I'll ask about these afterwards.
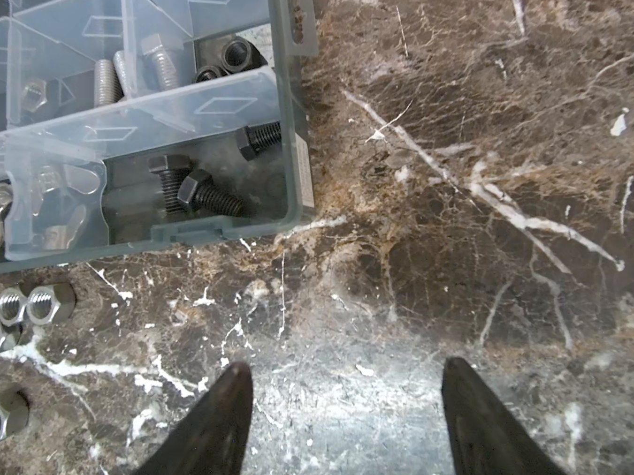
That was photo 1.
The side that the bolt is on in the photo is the left.
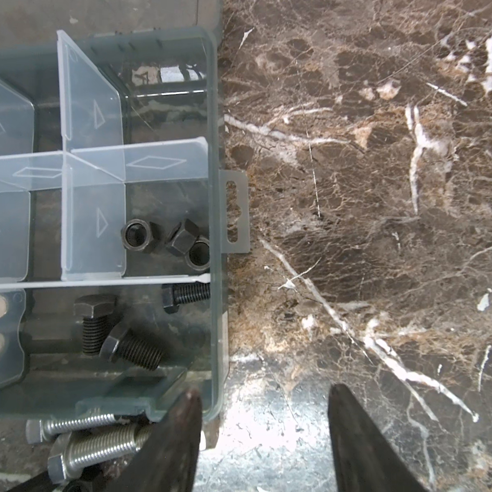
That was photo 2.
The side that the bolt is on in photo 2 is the left.
